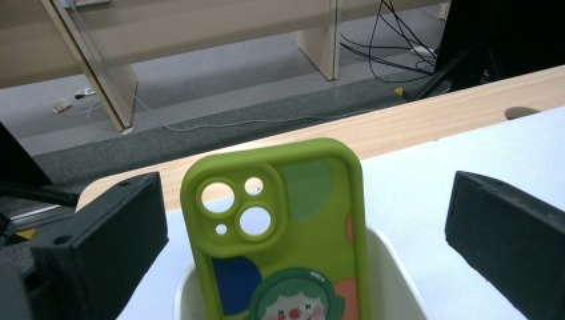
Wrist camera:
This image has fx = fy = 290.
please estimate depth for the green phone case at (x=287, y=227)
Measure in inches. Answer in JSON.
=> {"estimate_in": 4.9}
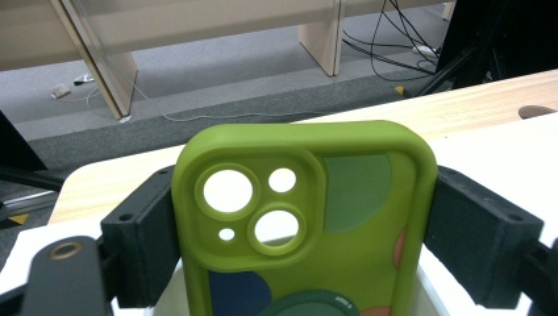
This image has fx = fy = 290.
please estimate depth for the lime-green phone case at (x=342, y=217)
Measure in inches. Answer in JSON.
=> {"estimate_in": 3.1}
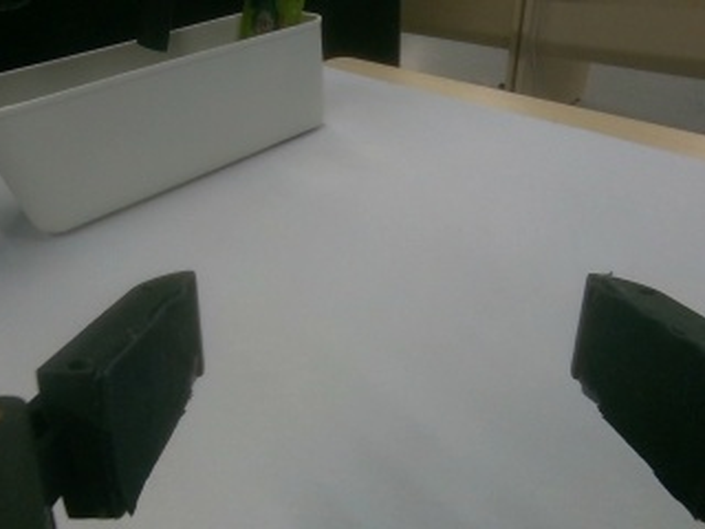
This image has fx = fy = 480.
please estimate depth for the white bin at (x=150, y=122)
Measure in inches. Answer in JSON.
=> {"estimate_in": 13.4}
